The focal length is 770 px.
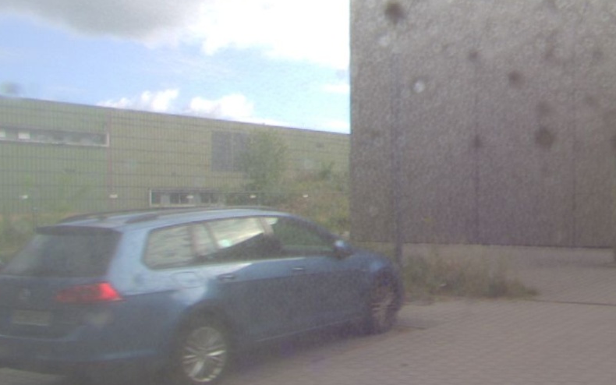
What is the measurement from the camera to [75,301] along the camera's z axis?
6.20m

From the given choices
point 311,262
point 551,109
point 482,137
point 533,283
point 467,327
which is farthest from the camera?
point 482,137

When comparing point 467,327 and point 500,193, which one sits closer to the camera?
point 467,327

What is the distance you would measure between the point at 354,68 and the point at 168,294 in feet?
54.2

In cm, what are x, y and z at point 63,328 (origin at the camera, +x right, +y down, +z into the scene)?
(-177, 99, 629)

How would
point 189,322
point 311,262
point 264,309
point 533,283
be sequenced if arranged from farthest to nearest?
point 533,283, point 311,262, point 264,309, point 189,322

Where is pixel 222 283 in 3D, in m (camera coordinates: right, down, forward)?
(-0.69, 0.75, 6.87)

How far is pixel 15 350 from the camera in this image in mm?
6477

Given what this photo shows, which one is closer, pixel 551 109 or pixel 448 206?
pixel 551 109

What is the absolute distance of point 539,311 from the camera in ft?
30.7

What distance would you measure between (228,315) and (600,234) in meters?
12.5

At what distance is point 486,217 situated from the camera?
19.3 metres

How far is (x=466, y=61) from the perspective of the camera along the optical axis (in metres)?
19.7

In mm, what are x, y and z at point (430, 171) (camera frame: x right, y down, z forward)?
(3291, -542, 20503)

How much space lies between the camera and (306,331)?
7.74 m

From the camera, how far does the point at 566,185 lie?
1773cm

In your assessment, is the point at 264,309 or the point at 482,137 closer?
the point at 264,309

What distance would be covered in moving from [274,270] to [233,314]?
60cm

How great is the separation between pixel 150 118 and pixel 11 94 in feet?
44.2

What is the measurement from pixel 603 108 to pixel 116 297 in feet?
45.8

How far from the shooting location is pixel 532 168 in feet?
60.3

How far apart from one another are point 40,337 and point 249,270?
1.70 metres

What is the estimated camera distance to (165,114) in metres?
84.5
